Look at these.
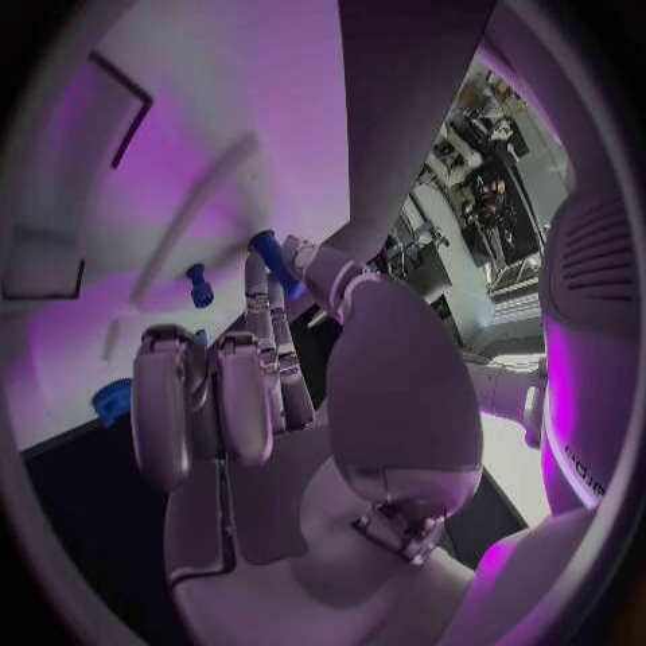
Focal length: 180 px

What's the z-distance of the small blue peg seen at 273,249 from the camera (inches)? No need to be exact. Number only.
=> 5
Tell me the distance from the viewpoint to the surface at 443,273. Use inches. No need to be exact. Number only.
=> 49
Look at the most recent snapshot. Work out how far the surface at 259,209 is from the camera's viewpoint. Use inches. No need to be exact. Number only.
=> 4
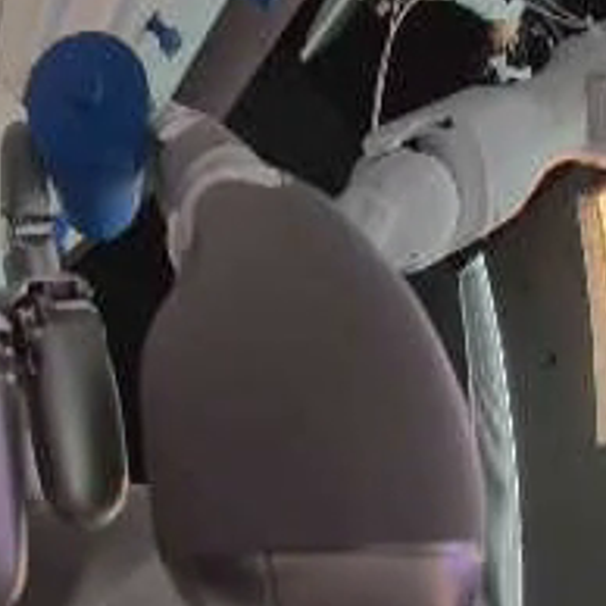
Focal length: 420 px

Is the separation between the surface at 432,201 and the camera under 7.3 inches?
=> No
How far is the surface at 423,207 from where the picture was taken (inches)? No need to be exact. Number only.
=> 14
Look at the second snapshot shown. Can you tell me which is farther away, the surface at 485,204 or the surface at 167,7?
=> surface at 485,204
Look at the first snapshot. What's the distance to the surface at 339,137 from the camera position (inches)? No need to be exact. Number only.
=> 4
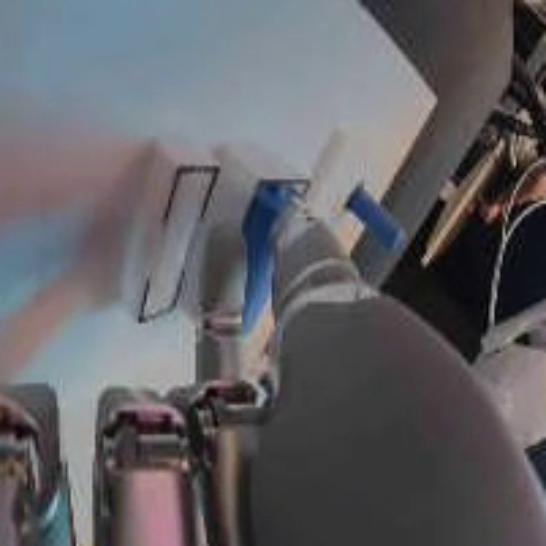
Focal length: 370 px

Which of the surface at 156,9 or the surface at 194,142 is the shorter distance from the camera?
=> surface at 156,9
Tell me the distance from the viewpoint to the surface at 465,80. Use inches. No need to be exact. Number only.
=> 14
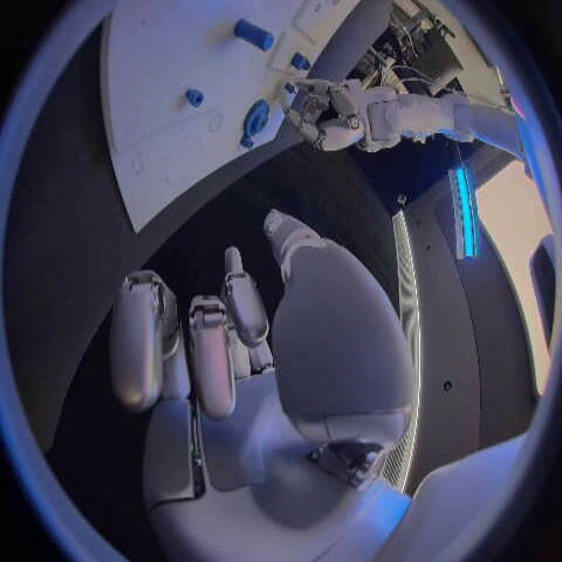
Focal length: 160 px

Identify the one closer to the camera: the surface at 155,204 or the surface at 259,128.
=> surface at 155,204
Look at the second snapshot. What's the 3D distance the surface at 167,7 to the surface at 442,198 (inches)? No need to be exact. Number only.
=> 10
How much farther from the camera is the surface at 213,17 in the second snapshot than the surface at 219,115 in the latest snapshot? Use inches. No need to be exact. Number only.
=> 6
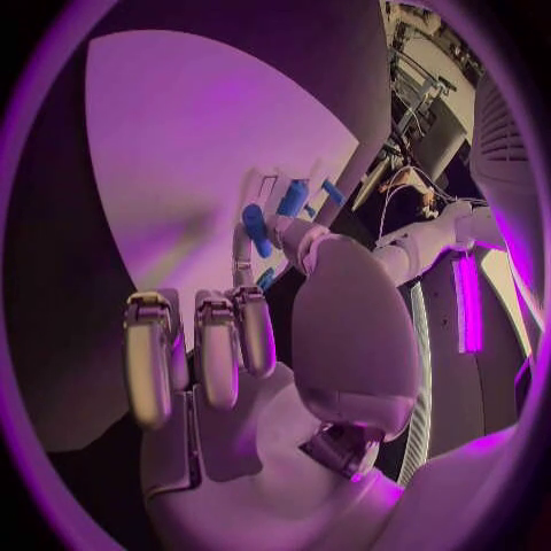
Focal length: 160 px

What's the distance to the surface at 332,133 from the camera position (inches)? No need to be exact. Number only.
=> 7
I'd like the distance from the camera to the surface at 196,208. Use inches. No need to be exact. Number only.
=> 4
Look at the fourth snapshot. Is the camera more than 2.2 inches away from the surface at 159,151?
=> Yes
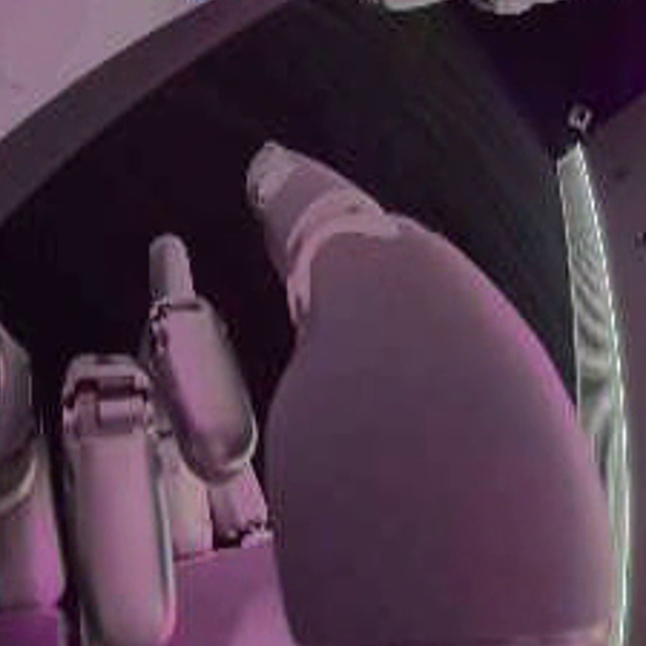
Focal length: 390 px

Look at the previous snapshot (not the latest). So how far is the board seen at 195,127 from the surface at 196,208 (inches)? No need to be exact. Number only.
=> 2
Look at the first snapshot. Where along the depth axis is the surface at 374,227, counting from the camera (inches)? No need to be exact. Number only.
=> 12
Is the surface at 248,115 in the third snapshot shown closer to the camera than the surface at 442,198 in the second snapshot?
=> Yes
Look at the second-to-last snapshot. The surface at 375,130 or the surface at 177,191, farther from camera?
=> surface at 375,130
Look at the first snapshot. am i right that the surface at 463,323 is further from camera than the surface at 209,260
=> Yes
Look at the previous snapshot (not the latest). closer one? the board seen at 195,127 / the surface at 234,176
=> board seen at 195,127
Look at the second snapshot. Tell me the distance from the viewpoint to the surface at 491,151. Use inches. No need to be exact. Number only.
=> 15
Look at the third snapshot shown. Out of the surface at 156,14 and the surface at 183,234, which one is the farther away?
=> surface at 183,234
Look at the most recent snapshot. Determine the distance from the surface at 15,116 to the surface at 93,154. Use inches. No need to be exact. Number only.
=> 5
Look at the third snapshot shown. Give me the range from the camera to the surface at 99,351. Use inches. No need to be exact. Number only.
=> 6
